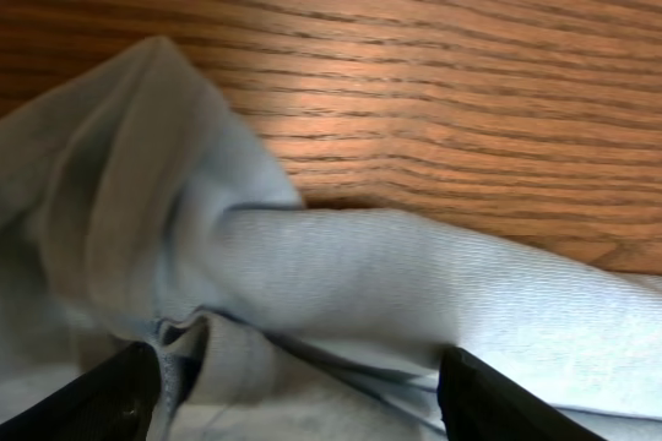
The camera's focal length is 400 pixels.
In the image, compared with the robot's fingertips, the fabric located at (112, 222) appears higher.
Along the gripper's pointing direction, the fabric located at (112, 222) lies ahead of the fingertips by 7 millimetres.
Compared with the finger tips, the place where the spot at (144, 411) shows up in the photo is lower.
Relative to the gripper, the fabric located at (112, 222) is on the left.
